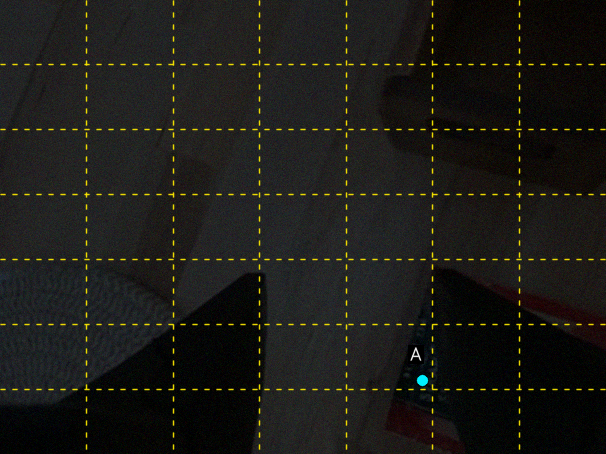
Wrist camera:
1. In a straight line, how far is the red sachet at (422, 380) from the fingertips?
0.123 metres
